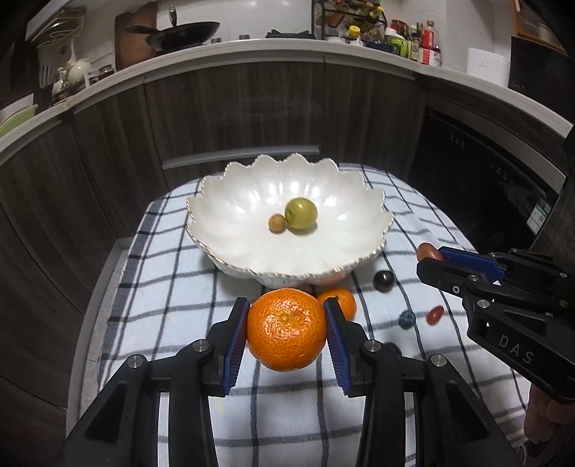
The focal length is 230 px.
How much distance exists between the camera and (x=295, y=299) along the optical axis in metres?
0.109

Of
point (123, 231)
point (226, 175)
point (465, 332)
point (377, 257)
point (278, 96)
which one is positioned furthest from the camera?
point (123, 231)

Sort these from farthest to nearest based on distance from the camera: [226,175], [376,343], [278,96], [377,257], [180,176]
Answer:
[180,176] → [278,96] → [226,175] → [377,257] → [376,343]

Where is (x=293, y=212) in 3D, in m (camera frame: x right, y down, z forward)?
(0.008, -0.029, 0.320)

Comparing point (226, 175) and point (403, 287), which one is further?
point (226, 175)

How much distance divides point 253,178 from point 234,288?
0.694 feet

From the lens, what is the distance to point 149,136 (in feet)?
2.089

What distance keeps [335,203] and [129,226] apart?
95.2 cm

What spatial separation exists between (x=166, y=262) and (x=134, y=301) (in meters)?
0.077

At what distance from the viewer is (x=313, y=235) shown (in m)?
0.339

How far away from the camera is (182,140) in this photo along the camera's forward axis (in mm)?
680

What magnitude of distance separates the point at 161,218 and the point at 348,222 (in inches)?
12.94

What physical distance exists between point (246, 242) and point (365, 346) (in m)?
0.270

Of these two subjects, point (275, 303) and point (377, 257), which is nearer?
point (275, 303)

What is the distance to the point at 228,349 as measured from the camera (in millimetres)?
71

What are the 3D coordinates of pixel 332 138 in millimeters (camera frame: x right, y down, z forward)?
(163, -345, 759)

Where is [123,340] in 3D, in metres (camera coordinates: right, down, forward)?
(-0.200, 0.126, 0.199)

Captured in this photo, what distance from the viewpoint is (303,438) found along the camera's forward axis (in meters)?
0.139

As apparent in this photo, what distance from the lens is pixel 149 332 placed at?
21.4 centimetres

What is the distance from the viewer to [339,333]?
0.267 ft

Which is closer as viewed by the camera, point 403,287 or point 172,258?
point 403,287

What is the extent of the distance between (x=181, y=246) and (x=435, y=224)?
17.58 inches

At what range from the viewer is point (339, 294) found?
0.744 ft
